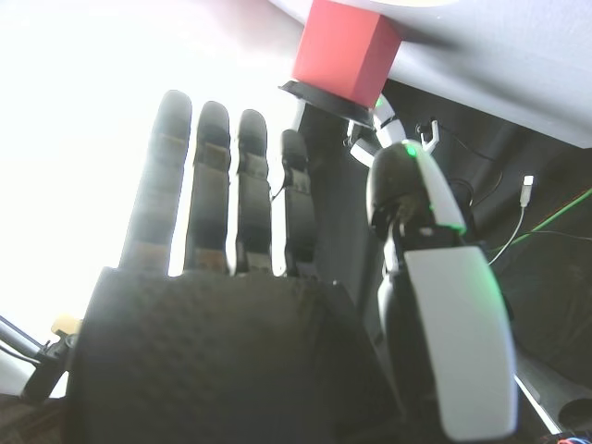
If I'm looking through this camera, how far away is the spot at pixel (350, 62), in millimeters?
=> Roughly 451 mm.
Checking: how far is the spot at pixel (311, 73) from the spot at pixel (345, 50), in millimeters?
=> Roughly 62 mm.
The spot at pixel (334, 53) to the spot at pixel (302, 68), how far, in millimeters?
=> Roughly 58 mm.
